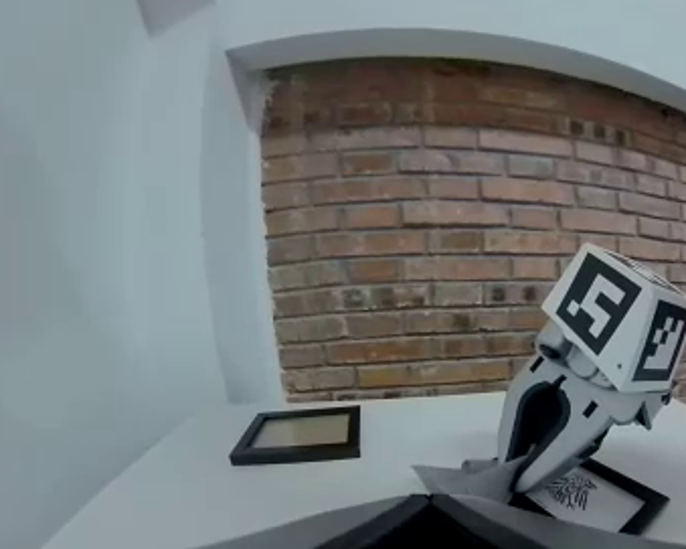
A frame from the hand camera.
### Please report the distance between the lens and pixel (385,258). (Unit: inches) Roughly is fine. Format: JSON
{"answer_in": 26}

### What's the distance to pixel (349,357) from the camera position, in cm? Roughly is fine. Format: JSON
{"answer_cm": 68}

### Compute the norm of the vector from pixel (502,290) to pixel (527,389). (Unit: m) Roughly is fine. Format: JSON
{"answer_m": 0.46}

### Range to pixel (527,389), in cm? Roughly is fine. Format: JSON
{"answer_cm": 21}

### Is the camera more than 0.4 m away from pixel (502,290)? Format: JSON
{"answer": true}

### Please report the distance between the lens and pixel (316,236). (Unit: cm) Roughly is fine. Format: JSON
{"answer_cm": 69}

